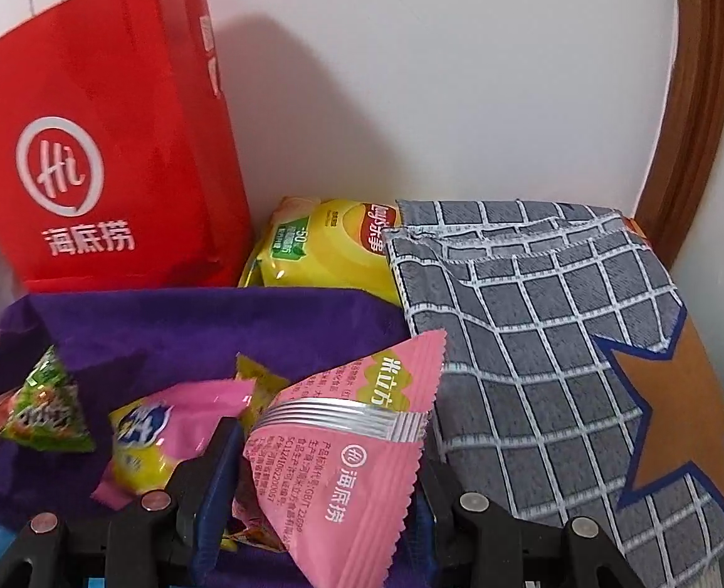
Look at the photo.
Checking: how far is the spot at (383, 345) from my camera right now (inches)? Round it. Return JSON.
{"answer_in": 10}
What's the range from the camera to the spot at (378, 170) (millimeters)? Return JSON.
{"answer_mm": 358}
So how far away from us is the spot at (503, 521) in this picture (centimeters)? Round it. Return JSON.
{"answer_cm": 7}
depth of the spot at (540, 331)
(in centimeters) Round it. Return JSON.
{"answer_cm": 26}
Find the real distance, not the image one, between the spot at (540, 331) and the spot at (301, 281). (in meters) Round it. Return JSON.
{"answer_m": 0.18}
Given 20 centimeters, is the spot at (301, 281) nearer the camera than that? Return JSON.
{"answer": false}
